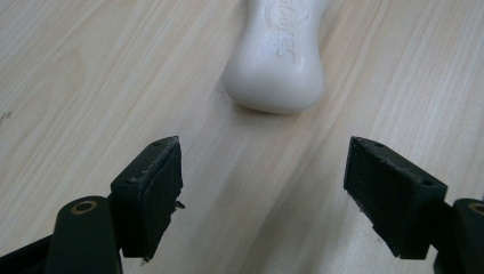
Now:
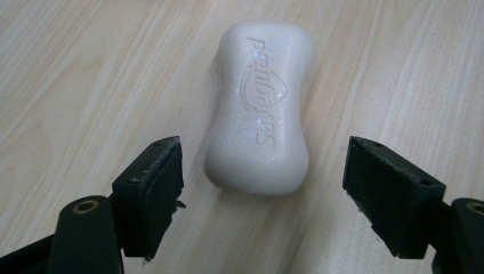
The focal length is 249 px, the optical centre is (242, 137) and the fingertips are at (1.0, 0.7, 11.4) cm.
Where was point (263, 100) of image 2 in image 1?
[285, 20]
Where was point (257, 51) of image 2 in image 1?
out of view
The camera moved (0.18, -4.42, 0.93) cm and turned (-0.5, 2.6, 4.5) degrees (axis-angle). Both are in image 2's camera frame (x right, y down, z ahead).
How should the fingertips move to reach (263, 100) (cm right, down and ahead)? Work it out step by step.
In image 1: (285, 20)
Lens distortion: small
Corrected for the turn = (285, 20) rotated by (0.5, -2.6, -4.5) degrees = (264, 15)
Parallax in y = 15 − 100 = -85 px
Pixels from centre = 15 − 137 = -122 px
Depth = (focal length × move down − pixels from centre × move ahead) / parallax = (249 × (-4.42) − (-122) × 0.93) / (-85) = (-1100.58 − (-113.46)) / (-85) = -987.12 / (-85) = 11.6 cm
Right of the camera = (x − centre x) × depth / focal length = (263 − 242) × 11.6 / 249 = 1.0 cm
Down from the camera = (y − centre y) × depth / focal length = (100 − 137) × 11.6 / 249 = -1.7 cm
Offset = (right, down, depth) − fingertips = (1.0, -1.7, 11.6) − (1.0, 0.7, 11.4) = (0.0, -2.4, 0.2) cm
Between the fingers? no
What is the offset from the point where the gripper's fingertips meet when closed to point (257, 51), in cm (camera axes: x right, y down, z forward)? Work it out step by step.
In image 1: out of view, so can't triangulate
Depth by eye ≈ 12.2 cm
Right of the camera = (x − centre x) × depth / focal length = (257 − 242) × 12.2 / 249 = 0.7 cm
Down from the camera = (y − centre y) × depth / focal length = (51 − 137) × 12.2 / 249 = -4.2 cm
Offset = (right, down, depth) − fingertips = (0.7, -4.2, 12.2) − (1.0, 0.7, 11.4) = (-0.3, -4.9, 0.8) cm
Between the fingers? no
